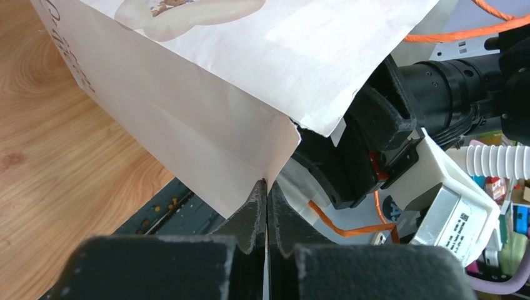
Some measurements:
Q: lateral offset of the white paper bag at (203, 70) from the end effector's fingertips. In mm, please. Left 28mm.
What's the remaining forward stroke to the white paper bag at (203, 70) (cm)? 2.3cm.
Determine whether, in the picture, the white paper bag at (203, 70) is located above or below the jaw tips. Above.
